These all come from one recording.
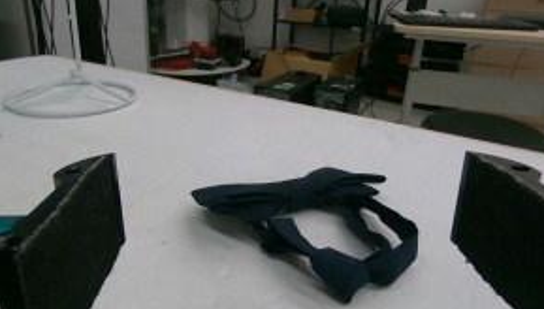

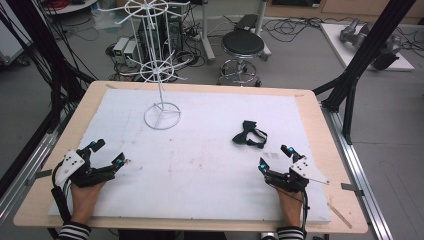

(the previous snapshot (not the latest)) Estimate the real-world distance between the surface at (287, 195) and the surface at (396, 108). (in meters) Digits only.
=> 2.660
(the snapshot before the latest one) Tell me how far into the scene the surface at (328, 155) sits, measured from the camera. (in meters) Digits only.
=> 0.337
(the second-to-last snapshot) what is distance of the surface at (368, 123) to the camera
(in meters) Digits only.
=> 0.420
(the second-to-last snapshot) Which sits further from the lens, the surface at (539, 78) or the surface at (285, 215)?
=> surface at (539, 78)
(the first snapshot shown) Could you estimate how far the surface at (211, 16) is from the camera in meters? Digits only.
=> 3.556
